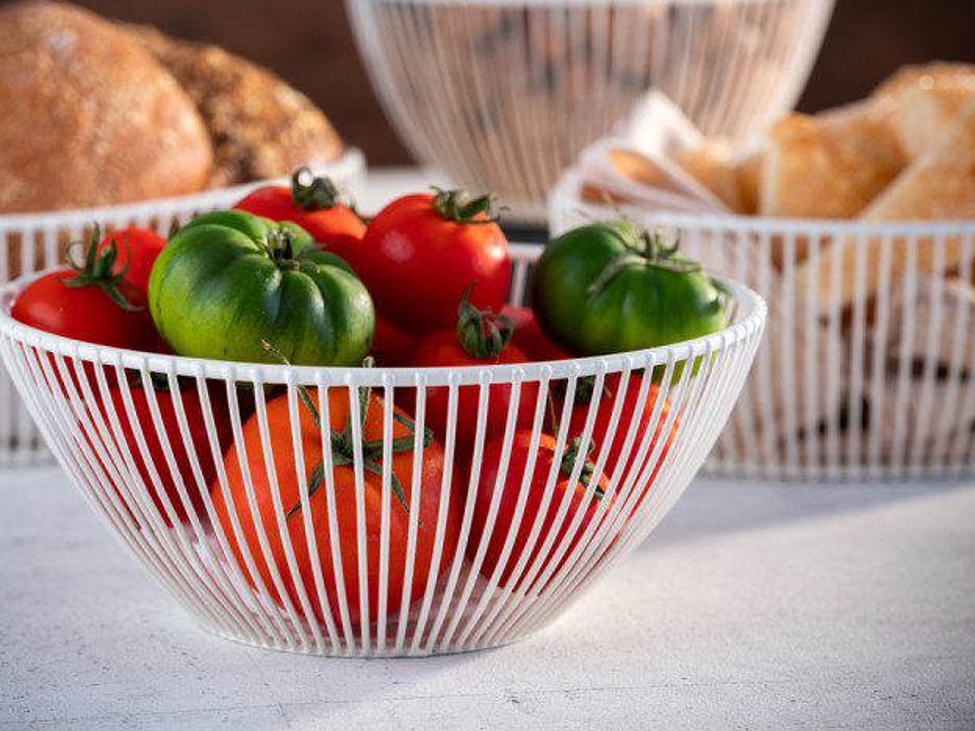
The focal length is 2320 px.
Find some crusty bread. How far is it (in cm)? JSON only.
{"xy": [28, 122], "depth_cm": 103.7}
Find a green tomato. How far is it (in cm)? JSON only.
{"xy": [259, 295], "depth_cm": 73.8}
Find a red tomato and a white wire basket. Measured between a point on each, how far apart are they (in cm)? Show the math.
Red tomato: at (345, 507), depth ≈ 73.9 cm
White wire basket: at (401, 540), depth ≈ 74.3 cm
Offset in the image plane ≈ 2.1 cm
Depth offset = 74.3 - 73.9 = 0.4 cm
Total distance = sqrt(offset in the image plane^2 + depth offset^2) = sqrt(2.1^2 + 0.4^2) = 2.1 cm
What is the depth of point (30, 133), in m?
1.034
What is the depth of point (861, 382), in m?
0.983
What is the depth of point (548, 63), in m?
1.356
